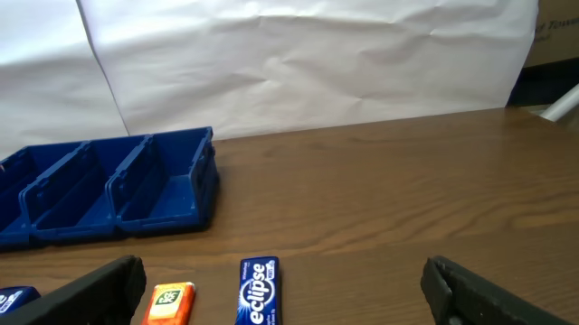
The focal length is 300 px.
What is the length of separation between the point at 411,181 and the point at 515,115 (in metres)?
0.351

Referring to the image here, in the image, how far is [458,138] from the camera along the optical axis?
0.531 meters

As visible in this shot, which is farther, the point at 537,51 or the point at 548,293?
the point at 537,51

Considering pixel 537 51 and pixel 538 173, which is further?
pixel 537 51

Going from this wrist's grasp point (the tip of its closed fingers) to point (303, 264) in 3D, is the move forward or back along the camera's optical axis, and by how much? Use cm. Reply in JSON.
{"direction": "forward", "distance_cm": 21.6}

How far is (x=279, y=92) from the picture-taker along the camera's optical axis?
1.901 ft

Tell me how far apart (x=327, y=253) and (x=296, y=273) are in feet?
0.139

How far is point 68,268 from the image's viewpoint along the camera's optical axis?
34.2 centimetres

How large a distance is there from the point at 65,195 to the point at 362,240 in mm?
390

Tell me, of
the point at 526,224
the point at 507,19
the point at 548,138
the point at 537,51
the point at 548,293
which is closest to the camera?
the point at 548,293

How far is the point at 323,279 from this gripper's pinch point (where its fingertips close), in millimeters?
218

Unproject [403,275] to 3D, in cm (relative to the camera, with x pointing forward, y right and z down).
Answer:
(29.2, 11.5, 10.9)

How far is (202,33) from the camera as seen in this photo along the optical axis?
0.515 meters

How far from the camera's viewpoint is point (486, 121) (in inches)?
22.99

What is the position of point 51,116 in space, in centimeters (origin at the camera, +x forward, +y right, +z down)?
(56.8, -45.8, -9.6)

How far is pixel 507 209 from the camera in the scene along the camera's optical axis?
35.9cm

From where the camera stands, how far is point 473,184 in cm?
41.0

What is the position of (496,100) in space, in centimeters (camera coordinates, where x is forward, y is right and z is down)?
(62.7, 44.4, -13.8)

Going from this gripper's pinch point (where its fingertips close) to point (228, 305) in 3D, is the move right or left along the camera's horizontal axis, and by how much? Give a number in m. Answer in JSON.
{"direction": "left", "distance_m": 0.057}

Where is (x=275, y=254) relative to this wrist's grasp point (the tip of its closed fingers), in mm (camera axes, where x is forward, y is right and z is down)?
(233, -14, 69)

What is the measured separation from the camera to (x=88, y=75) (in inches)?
20.97

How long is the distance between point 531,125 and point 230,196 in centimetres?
57.0

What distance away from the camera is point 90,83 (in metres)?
0.540

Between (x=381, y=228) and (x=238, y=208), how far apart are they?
190 mm

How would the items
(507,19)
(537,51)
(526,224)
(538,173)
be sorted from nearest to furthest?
(526,224)
(538,173)
(507,19)
(537,51)

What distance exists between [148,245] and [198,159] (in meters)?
0.122

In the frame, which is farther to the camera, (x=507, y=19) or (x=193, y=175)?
(x=507, y=19)
